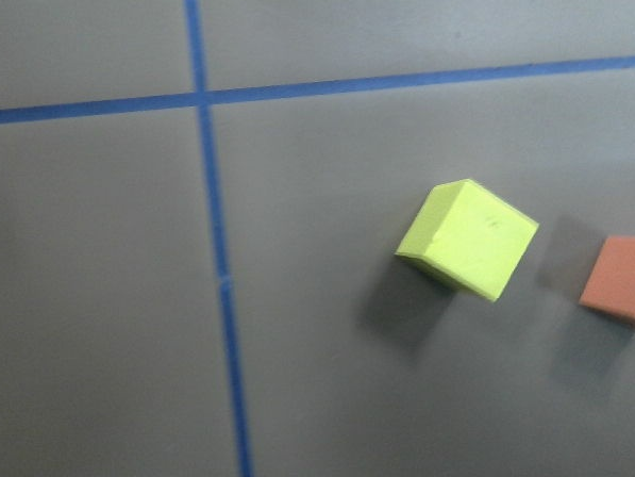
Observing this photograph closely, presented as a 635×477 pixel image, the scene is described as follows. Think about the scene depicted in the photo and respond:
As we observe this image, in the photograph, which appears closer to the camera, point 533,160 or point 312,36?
point 312,36

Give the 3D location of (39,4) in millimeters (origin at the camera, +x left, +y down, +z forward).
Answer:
(193, -163, 343)

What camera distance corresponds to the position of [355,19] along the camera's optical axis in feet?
1.241

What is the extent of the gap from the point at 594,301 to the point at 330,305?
212 mm

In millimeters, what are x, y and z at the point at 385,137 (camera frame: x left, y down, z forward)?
(-52, -78, 382)

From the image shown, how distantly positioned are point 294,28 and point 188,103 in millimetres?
97

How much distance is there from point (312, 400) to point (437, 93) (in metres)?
0.256

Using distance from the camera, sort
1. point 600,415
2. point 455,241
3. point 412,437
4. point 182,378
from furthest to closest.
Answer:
1. point 600,415
2. point 412,437
3. point 182,378
4. point 455,241

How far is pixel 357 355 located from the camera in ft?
1.242

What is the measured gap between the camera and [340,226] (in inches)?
14.83

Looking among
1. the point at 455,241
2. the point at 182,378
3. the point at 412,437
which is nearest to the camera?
the point at 455,241

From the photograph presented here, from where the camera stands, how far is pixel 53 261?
0.344 metres

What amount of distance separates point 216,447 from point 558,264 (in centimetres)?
30.5

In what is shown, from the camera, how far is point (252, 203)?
1.201 ft

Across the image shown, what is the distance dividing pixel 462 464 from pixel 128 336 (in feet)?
0.905

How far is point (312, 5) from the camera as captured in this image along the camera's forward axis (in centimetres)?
37.3

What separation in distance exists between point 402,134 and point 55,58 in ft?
0.839

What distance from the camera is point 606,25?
16.22 inches

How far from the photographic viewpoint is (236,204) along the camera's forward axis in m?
0.364

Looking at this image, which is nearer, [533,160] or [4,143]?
[4,143]

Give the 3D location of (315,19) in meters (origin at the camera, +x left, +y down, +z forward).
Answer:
(0.002, -0.165, 0.373)

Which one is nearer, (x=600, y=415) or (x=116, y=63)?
(x=116, y=63)

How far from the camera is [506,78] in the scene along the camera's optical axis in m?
0.398
